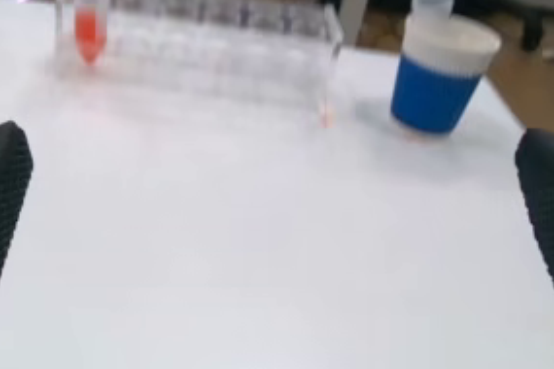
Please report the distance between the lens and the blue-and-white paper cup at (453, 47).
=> I'd estimate 50.0cm.
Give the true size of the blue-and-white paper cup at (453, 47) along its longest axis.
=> 9.9cm, roughly.
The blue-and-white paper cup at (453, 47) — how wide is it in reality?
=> Around 6.5cm across.
